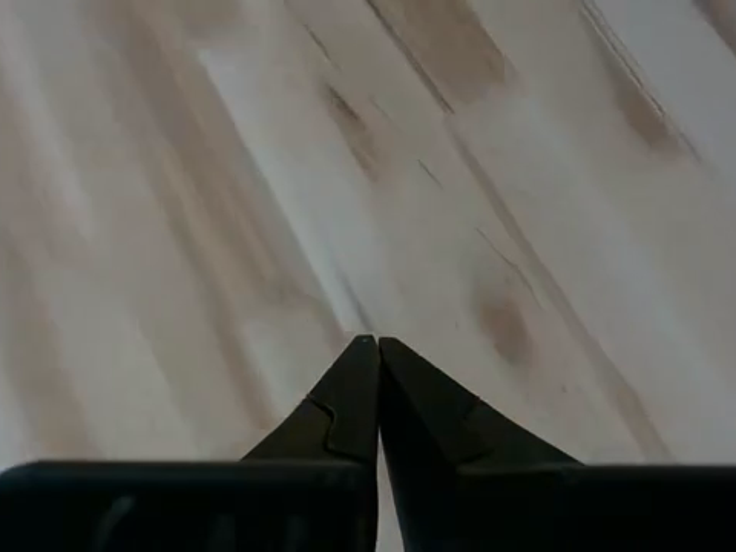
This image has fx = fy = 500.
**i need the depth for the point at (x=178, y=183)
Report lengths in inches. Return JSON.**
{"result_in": 10.0}

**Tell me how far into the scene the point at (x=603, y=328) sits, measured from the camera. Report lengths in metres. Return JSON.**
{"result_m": 0.226}

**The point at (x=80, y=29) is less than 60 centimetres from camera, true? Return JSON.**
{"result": true}

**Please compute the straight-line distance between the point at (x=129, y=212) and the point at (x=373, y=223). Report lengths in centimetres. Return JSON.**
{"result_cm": 12.8}

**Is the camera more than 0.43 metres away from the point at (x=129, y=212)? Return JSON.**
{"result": false}

